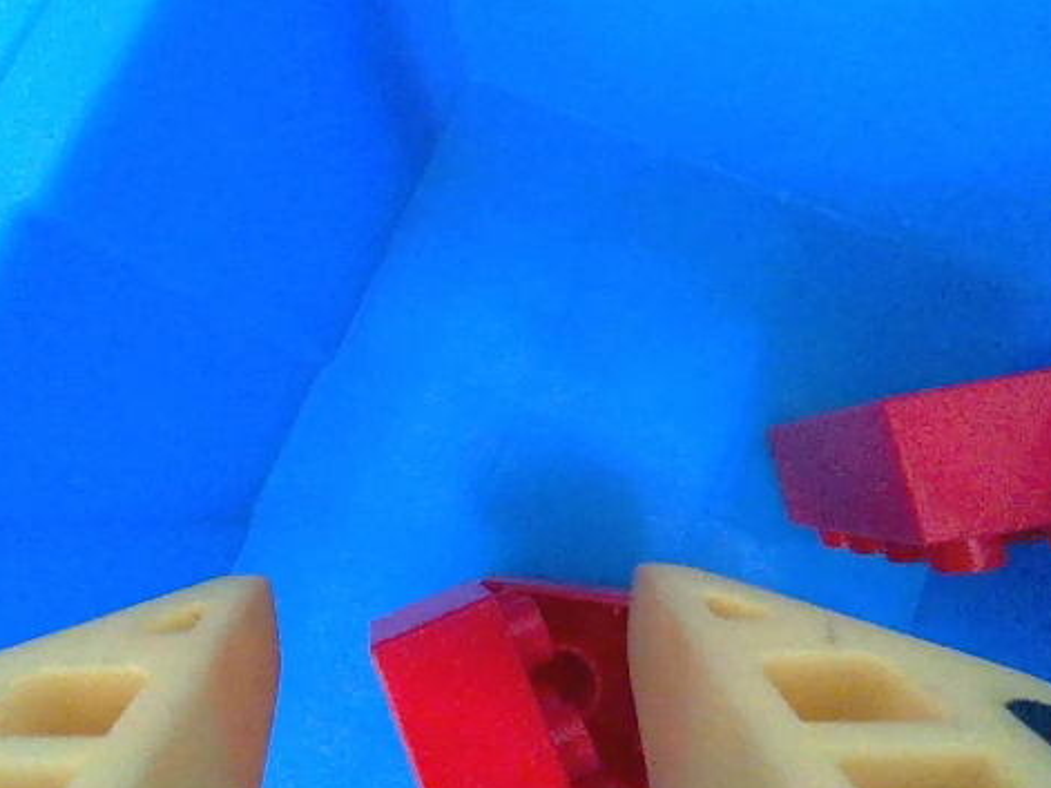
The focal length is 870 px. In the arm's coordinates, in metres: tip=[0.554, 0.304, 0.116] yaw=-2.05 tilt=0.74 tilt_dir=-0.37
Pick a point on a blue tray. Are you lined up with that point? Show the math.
Blue tray: at (132, 193)
Spot straight below the gripper: (476, 596)
Error right in the image ≈ -0.036 m
Error up in the image ≈ 0.047 m
Image right, in the arm's axes = (cos(yaw), sin(yaw)) = (cos(-2.05), sin(-2.05)) = (-0.461, -0.887)
Image up, in the arm's axes = (-sin(yaw), cos(yaw)) = (0.887, -0.461)
Move = error right * image right + error up * image up = -0.036 * (-0.461, -0.887) + 0.047 * (0.887, -0.461) = (0.058, 0.010) m
Goal = tip + move = (0.554, 0.304) + (0.058, 0.010) = (0.612, 0.314) m
Length of the move = sqrt(0.058^2 + 0.010^2) = 0.059 m
Lined up (within 0.02 m)? 0.059 >= 0.02, so no
